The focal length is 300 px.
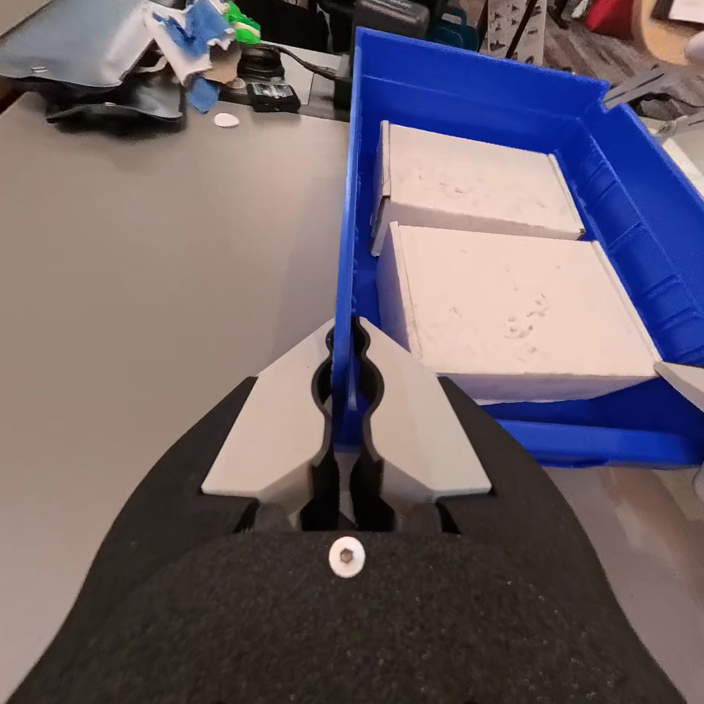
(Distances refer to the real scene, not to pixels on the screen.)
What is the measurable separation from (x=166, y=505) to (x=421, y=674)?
5.3cm

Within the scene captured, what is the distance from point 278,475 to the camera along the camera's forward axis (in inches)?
2.61

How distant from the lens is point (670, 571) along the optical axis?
0.570 feet

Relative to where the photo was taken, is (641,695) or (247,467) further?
(247,467)

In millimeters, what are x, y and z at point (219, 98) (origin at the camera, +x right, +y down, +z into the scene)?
(-151, -288, 335)

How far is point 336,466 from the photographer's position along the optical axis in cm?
17.3

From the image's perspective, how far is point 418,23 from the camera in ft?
0.99

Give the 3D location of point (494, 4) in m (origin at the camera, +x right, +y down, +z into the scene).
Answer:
(0.778, -1.897, 1.614)

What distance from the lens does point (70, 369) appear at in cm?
17.8

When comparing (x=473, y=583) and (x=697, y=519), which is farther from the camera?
(x=697, y=519)

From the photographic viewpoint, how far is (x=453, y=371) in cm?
15.1

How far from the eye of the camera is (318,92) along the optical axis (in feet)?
1.24

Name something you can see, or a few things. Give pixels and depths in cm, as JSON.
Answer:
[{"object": "small white disc", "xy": [226, 120], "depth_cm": 31.7}, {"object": "blue bin", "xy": [457, 95], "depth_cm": 25.0}]

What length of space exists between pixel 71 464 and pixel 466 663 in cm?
20.1

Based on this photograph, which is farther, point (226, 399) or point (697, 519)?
point (697, 519)

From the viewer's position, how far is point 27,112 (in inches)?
10.95

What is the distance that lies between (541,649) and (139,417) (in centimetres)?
19.8

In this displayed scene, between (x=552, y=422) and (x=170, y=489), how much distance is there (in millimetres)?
217
